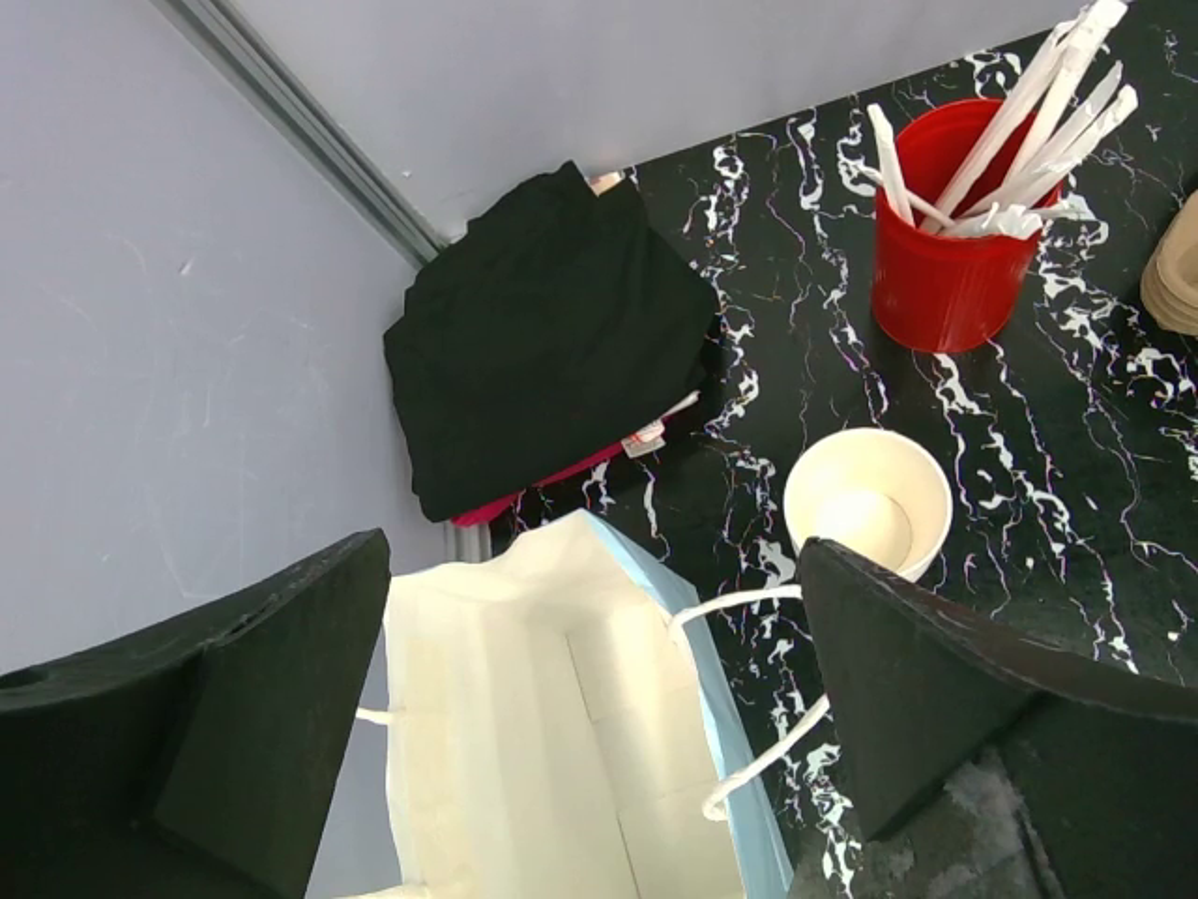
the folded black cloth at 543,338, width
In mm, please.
286 mm wide.
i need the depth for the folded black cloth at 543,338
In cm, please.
It's 61.6 cm away.
